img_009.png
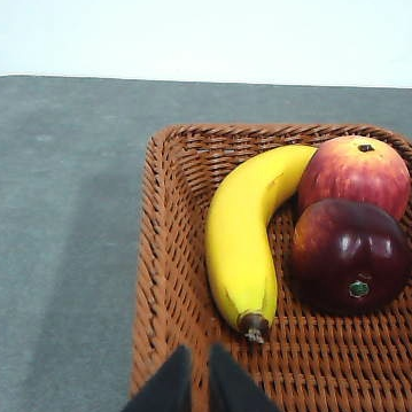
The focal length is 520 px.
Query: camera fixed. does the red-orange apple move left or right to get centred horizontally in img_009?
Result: Left
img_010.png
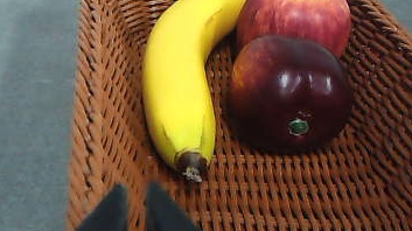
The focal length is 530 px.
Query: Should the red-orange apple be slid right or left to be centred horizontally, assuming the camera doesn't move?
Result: Left
